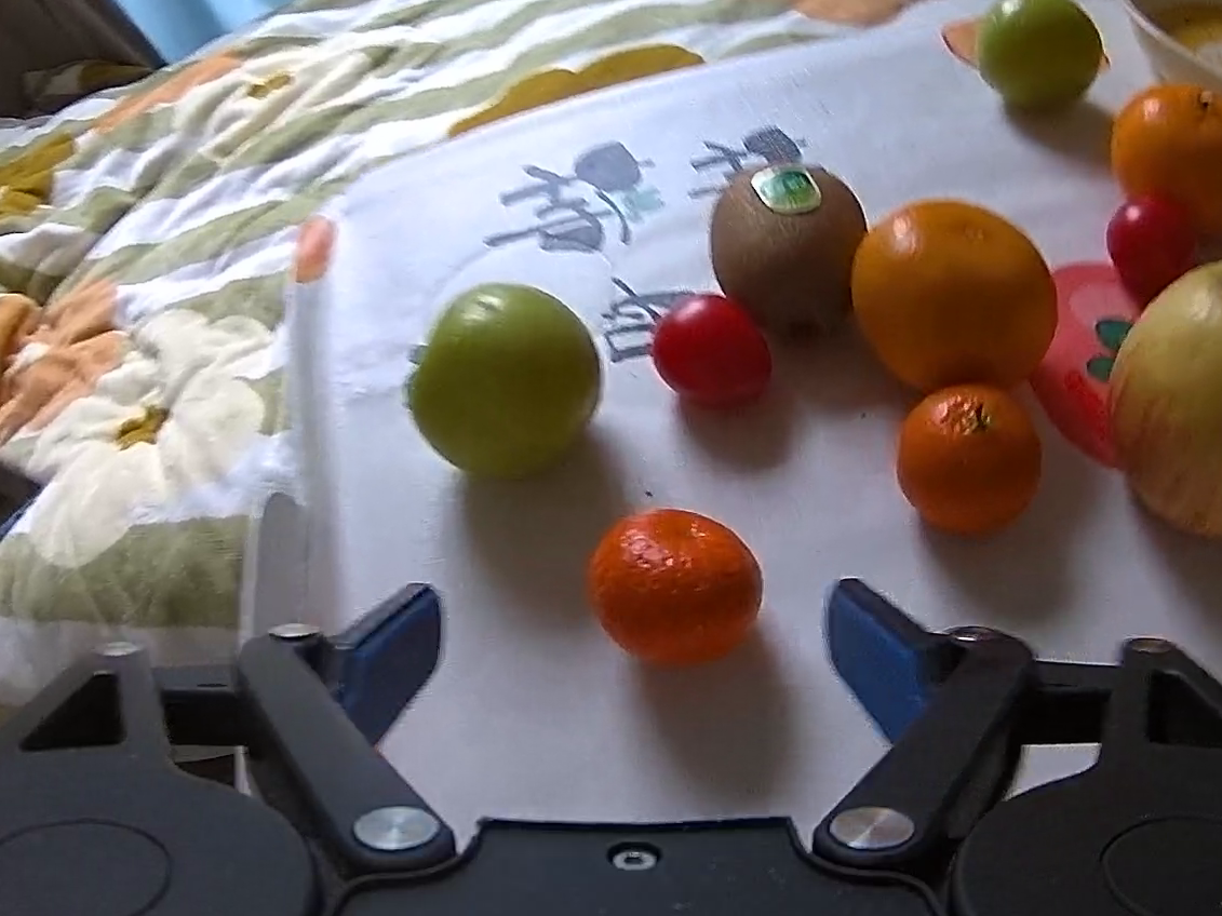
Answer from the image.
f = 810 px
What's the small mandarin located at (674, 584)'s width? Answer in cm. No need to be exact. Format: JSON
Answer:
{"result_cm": 4}
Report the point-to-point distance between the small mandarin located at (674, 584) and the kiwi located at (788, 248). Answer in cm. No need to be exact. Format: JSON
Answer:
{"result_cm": 11}
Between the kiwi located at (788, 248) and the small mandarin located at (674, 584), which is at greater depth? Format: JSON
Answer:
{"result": "kiwi"}
